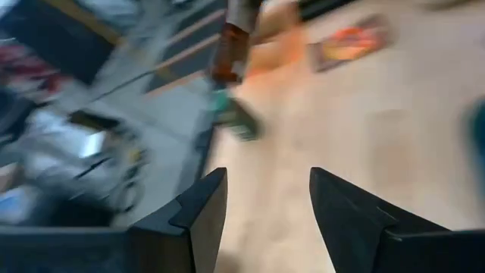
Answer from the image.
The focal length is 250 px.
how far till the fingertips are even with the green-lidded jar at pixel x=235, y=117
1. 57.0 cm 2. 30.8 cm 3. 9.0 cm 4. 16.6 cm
2. 30.8 cm
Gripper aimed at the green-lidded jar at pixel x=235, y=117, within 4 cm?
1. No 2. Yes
1. No
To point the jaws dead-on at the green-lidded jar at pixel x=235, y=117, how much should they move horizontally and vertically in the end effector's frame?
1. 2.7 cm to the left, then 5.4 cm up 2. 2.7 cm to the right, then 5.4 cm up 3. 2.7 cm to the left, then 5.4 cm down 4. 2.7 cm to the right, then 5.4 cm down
3. 2.7 cm to the left, then 5.4 cm down
